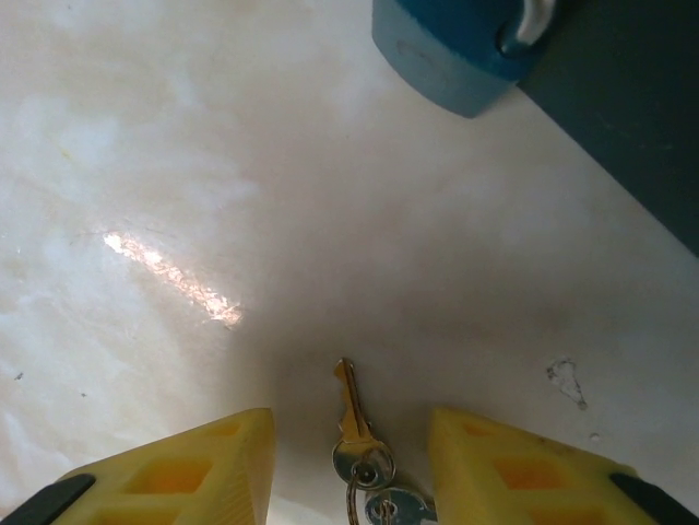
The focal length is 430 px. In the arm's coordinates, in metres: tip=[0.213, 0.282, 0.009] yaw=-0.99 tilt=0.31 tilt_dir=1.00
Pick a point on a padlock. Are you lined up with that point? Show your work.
Padlock: pixel (459, 56)
Going straight down, the gripper lands at: (352, 428)
Error right in the picture ~ 0.018 m
Error up in the picture ~ 0.069 m
Picture right, in the arm's axes = (cos(yaw), sin(yaw)) = (cos(-0.99), sin(-0.99)) = (0.549, -0.836)
Picture up, in the arm's axes = (-sin(yaw), cos(yaw)) = (0.836, 0.549)
Move = error right * picture right + error up * picture up = 0.018 * (0.549, -0.836) + 0.069 * (0.836, 0.549) = (0.068, 0.023) m
New position = tip + move = (0.213, 0.282) + (0.068, 0.023) = (0.281, 0.305) m
Length of the move = sqrt(0.068**2 + 0.023**2) = 0.072 m
Lined up (within 0.02 m)? 0.072 >= 0.02, so no
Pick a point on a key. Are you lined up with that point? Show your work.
Key: pixel (347, 399)
Going straight down, the gripper lands at: (352, 428)
Error right in the picture ~ -0.001 m
Error up in the picture ~ 0.007 m
Picture right, in the arm's axes = (cos(yaw), sin(yaw)) = (cos(-0.99), sin(-0.99)) = (0.549, -0.836)
Picture up, in the arm's axes = (-sin(yaw), cos(yaw)) = (0.836, 0.549)
Move = error right * picture right + error up * picture up = -0.001 * (0.549, -0.836) + 0.007 * (0.836, 0.549) = (0.005, 0.005) m
New position = tip + move = (0.213, 0.282) + (0.005, 0.005) = (0.218, 0.287) m
Length of the move = sqrt(0.005**2 + 0.005**2) = 0.007 m
Lined up (within 0.02 m)? 0.007 < 0.02, so yes
